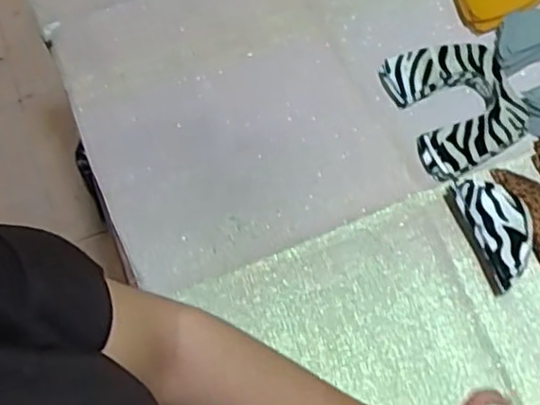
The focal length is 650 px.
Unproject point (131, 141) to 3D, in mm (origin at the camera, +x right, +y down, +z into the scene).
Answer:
(-159, -70, 758)

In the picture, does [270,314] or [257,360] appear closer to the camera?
[257,360]

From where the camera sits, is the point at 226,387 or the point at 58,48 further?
the point at 58,48

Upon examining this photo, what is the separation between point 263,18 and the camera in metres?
0.816

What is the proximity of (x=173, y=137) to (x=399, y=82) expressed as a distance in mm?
271

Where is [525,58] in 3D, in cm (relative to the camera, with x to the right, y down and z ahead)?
(30.6, -17.3, 76.9)

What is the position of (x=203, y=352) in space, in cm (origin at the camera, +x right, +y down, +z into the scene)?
(-4.2, 9.6, 41.8)

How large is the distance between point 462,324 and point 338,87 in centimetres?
31.2

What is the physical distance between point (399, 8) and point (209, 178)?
330mm

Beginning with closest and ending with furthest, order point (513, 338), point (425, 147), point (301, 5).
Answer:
1. point (513, 338)
2. point (425, 147)
3. point (301, 5)

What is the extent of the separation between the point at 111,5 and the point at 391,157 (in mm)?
388

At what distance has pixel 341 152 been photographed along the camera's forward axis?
75.4 centimetres

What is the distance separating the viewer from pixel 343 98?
0.780 m

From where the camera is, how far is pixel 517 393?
636 millimetres

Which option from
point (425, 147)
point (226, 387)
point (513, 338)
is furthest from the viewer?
point (425, 147)

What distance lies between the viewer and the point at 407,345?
0.660 metres

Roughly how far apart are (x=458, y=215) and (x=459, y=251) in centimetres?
3.9

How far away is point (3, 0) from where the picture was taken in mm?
1676

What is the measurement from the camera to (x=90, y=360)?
32.8 centimetres

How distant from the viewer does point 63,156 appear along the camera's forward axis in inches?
60.76

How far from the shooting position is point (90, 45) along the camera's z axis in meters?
0.787

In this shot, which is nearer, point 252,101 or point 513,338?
point 513,338

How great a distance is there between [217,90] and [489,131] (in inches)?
12.61
